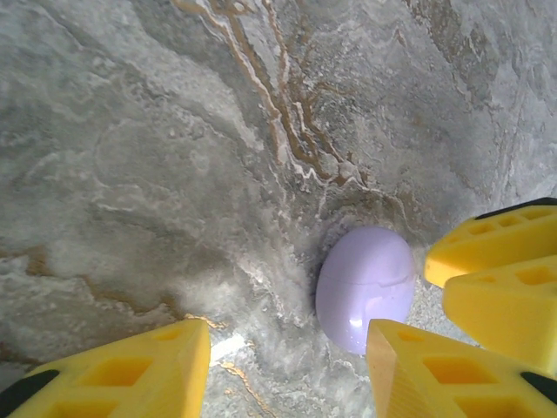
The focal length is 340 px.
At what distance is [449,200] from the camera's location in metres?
0.201

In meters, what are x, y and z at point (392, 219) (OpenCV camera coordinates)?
(0.052, 0.005, 0.161)

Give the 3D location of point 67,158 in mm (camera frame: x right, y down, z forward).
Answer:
(-46, -11, 72)

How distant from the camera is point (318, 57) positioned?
0.116m

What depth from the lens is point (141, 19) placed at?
0.256 ft

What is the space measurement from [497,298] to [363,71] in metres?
0.095

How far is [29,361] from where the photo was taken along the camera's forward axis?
72mm

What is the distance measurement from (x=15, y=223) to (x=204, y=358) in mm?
51

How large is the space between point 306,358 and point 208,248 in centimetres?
6.6

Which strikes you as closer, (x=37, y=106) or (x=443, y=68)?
(x=37, y=106)

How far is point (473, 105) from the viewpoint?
207mm

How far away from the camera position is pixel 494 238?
14.5 centimetres

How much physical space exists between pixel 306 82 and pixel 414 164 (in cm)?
8.1

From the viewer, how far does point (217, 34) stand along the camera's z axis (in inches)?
3.57

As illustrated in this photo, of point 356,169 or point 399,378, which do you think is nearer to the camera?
point 399,378

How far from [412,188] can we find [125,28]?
141 mm

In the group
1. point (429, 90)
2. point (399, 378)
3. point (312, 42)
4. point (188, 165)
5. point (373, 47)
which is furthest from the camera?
point (429, 90)

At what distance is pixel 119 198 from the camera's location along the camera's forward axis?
8.0 cm

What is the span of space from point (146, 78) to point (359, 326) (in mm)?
100

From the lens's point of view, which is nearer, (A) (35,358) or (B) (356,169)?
(A) (35,358)

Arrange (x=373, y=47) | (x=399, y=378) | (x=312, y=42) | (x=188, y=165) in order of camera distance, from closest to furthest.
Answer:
(x=399, y=378) → (x=188, y=165) → (x=312, y=42) → (x=373, y=47)

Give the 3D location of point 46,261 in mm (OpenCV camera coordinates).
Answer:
(-50, 11, 72)

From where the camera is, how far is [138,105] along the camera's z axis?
0.263ft
